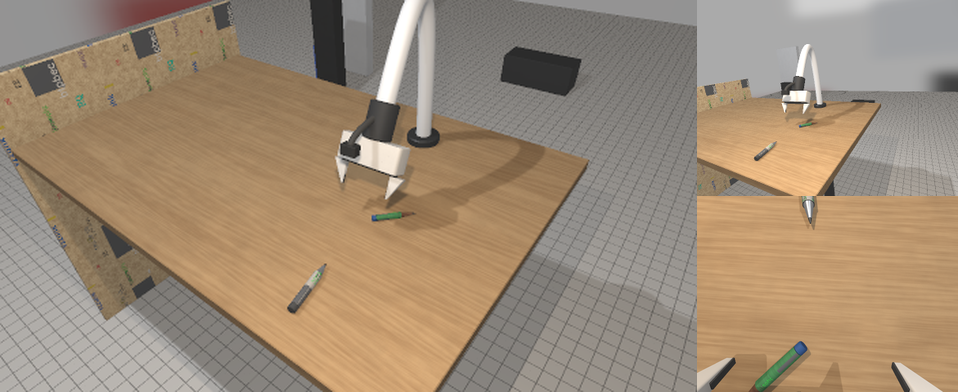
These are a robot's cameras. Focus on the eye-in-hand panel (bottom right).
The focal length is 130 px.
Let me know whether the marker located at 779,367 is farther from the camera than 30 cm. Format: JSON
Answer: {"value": false}
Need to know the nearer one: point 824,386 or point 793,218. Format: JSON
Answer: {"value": "point 824,386"}
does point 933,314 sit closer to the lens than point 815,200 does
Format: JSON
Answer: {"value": true}
